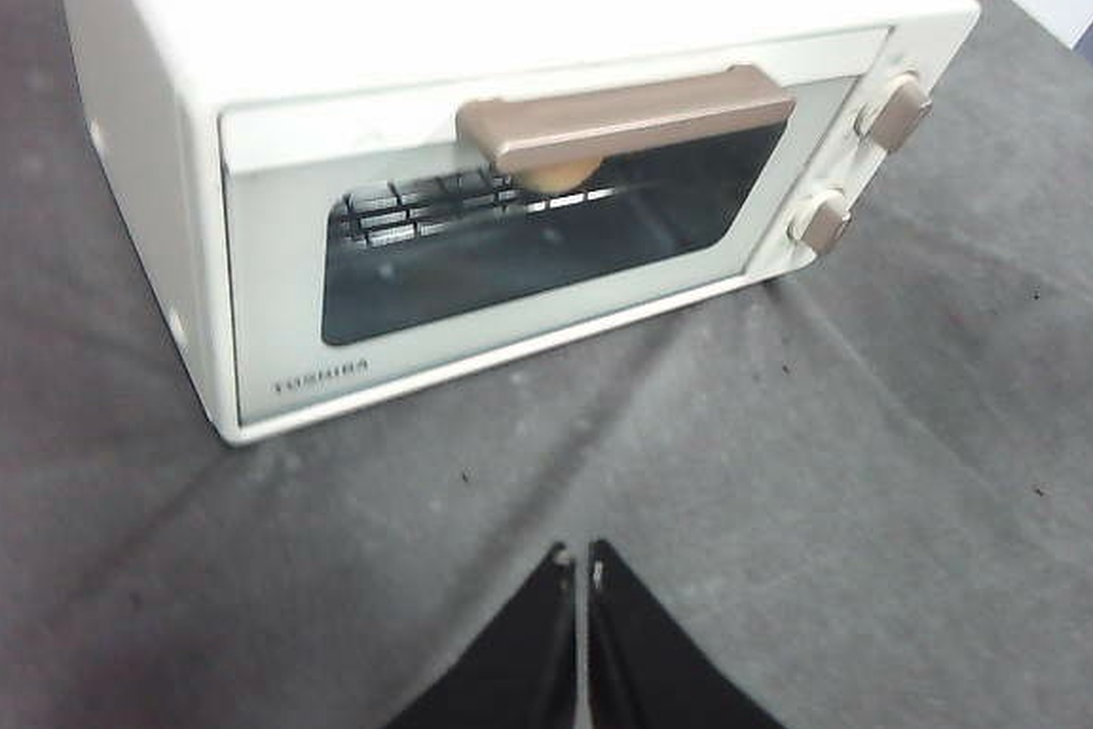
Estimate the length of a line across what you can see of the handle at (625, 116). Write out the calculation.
Real size ≈ 2.4 cm
Edge pixels: (622, 88), (630, 151)
Size in pixels = √((630 - 622)² + (151 - 88)²) = 64 px
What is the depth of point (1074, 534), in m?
0.50
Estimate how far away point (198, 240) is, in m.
0.28
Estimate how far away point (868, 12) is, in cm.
37.3
